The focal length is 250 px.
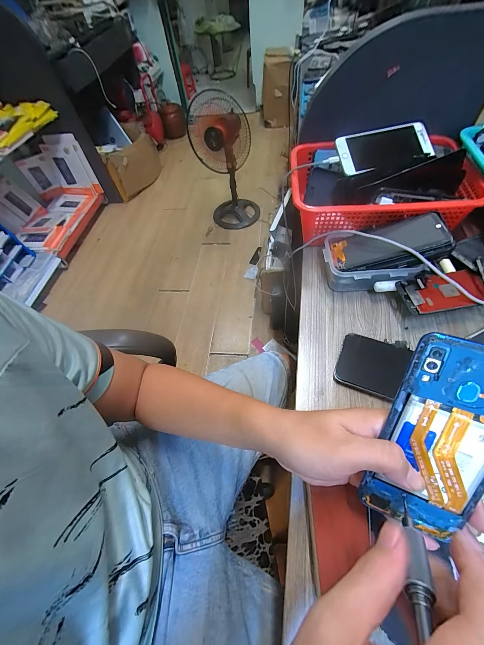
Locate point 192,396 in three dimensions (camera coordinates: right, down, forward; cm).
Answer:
(-6.1, 9.5, 31.7)

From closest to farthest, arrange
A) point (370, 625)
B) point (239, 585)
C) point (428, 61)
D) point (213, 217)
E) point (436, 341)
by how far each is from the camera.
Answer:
point (370, 625)
point (436, 341)
point (239, 585)
point (428, 61)
point (213, 217)

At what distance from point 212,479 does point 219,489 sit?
0.93 inches

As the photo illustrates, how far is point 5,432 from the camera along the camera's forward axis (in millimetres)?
200

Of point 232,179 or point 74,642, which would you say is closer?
point 74,642

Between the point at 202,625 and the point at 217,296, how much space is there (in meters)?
1.236

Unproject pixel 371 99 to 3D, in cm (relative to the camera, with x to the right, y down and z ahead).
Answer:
(22.9, -39.0, 44.7)

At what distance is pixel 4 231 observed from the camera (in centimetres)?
146.9

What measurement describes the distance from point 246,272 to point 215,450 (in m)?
1.151

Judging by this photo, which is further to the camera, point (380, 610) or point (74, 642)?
point (74, 642)

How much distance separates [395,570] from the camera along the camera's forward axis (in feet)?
0.444

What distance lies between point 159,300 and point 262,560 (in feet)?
4.243

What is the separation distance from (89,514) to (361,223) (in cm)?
52.8

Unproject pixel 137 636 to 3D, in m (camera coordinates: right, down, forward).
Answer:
(-0.113, 0.343, 0.265)

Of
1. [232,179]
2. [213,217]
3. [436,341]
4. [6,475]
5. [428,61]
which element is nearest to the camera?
[436,341]

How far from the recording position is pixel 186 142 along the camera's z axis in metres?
2.331

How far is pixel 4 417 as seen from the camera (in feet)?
0.667

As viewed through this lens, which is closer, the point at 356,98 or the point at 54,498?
the point at 54,498

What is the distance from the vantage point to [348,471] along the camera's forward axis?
18.3 cm

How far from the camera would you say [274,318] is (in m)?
1.284

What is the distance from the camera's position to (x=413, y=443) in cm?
18.2

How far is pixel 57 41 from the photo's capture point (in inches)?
64.44

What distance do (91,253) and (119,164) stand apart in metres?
0.708
